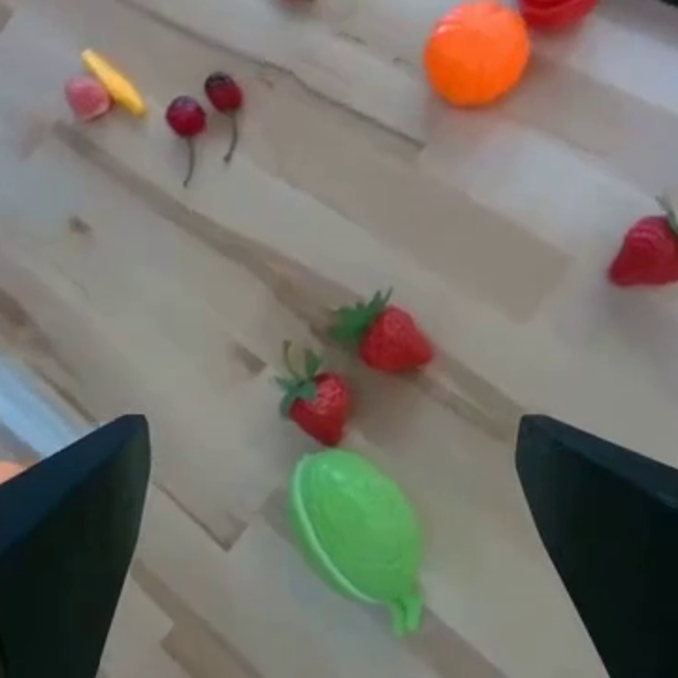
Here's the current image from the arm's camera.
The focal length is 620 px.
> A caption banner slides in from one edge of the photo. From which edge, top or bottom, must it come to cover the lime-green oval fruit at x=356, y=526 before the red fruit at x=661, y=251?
Bottom.
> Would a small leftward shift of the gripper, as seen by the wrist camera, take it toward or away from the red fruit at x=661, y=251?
Away from.
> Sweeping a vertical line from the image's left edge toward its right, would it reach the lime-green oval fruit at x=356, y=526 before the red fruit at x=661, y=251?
Yes.
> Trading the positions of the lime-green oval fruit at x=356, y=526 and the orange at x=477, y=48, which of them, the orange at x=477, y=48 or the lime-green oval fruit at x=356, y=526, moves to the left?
The orange.
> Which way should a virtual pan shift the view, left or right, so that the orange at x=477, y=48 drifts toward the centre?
Right.
